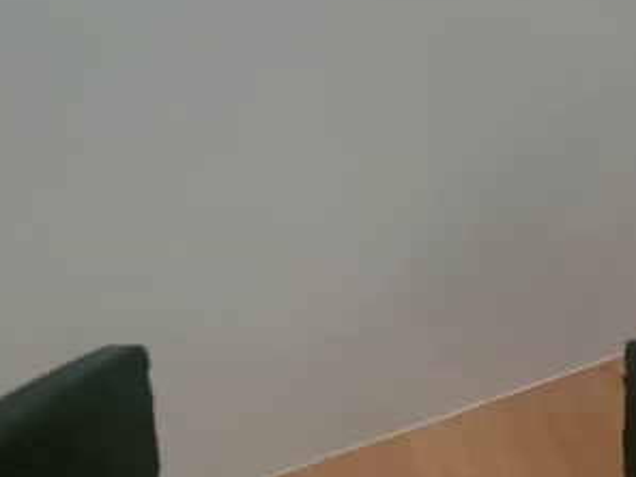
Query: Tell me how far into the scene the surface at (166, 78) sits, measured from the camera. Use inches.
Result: approx. 12.7 in
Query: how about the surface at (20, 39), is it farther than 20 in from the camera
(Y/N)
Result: N
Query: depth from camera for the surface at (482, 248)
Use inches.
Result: approx. 16.8 in
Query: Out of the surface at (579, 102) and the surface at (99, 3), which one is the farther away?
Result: the surface at (579, 102)
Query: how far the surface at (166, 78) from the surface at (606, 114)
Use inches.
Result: approx. 7.8 in
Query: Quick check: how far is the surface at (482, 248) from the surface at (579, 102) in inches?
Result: approx. 3.7 in
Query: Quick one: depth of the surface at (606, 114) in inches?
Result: approx. 14.9 in
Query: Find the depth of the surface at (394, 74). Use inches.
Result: approx. 13.4 in
